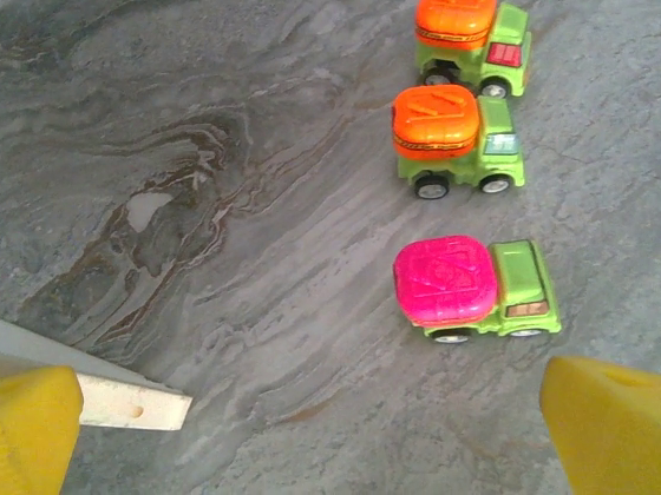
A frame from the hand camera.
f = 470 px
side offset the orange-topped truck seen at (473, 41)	0.066 metres to the right.
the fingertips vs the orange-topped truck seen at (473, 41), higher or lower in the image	Lower.
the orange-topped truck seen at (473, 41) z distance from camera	0.180 metres.
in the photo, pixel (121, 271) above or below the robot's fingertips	Above.
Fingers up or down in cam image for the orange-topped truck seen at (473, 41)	Up.
